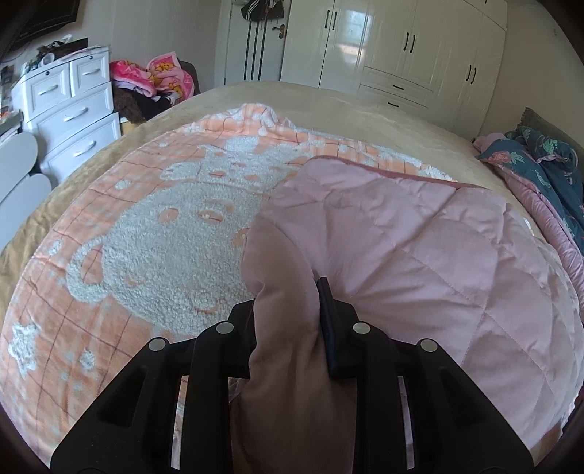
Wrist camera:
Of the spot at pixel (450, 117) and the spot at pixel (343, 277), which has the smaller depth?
spot at pixel (343, 277)
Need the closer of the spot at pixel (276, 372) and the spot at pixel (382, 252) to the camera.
spot at pixel (276, 372)
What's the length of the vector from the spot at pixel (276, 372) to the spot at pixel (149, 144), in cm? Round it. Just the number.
42
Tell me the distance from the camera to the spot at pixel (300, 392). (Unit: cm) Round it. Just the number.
7
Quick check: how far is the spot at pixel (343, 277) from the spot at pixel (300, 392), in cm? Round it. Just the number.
8
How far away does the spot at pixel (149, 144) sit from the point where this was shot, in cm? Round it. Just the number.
33
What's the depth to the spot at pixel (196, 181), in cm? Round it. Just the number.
27
